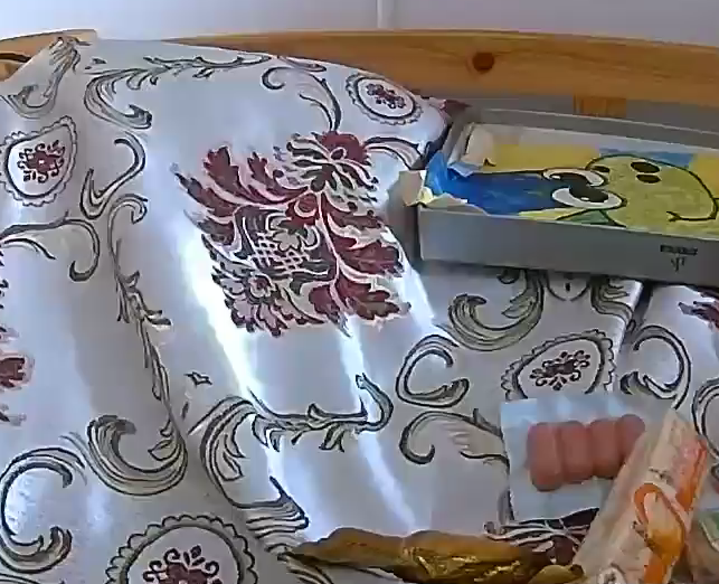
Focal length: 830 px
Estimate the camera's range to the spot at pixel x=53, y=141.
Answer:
Looks like 55.2 centimetres.
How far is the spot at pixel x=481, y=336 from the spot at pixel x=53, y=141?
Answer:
About 32.3 centimetres, straight-line.
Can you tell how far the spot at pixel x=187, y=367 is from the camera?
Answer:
Approximately 39.7 centimetres.
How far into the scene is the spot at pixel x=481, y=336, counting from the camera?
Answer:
Looks like 52.3 centimetres.
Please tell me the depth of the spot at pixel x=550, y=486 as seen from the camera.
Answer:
It's 40.1 centimetres away.
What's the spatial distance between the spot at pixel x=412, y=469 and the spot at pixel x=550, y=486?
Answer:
Around 7.1 centimetres.
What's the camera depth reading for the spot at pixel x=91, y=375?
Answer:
That's 43.2 centimetres.
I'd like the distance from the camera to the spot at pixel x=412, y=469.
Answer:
The spot at pixel x=412, y=469 sits about 41.7 centimetres away.
